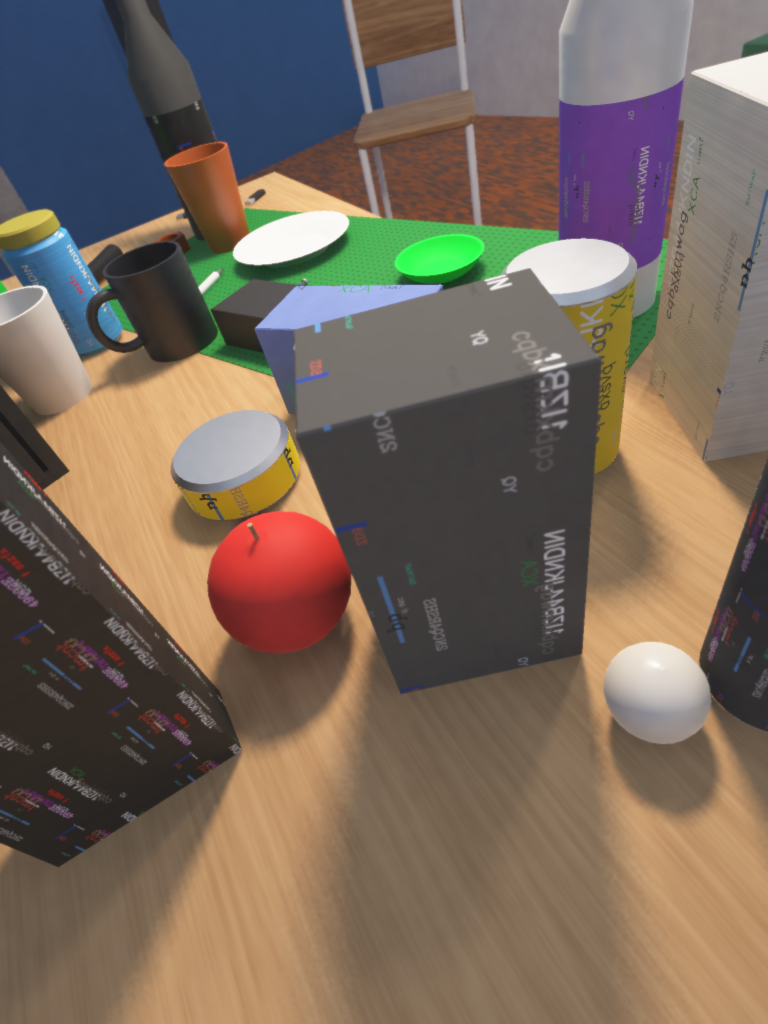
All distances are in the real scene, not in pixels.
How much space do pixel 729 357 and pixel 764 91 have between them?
111mm

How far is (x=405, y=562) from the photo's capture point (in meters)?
0.21

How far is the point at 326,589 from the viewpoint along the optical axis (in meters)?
0.28

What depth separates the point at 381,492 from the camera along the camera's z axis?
0.19 m

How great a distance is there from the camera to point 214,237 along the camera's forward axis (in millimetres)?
743

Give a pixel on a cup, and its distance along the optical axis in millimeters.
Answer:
(39, 352), 511 millimeters

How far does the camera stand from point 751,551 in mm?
189

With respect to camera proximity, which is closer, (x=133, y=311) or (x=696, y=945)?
(x=696, y=945)

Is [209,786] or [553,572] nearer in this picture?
[553,572]

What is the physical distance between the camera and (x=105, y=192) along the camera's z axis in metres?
3.32

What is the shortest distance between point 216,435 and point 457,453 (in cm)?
27.1

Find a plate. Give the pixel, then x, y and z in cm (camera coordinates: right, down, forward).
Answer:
(291, 239), at (-11.7, -34.4, 73.1)

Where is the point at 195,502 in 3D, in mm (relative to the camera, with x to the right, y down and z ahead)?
(-126, -6, 386)

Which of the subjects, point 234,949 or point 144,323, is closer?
point 234,949

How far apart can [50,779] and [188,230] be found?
0.84m

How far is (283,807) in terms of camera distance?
0.26 meters

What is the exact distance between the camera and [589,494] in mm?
199

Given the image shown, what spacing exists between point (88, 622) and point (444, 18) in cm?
263.8

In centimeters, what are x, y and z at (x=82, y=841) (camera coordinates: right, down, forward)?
(-13.4, 14.6, 25.7)
